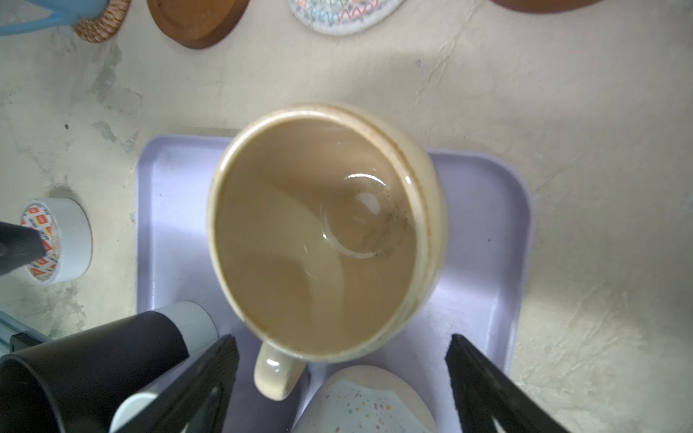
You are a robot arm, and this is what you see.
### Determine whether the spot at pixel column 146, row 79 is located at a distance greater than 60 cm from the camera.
no

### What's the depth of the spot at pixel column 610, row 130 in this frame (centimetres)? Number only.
12.9

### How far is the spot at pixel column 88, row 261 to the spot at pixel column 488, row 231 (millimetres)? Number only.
406

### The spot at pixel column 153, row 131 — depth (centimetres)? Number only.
23.6

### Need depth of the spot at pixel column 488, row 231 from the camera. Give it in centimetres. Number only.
14.8

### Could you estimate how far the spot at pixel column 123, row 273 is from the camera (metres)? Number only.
0.264

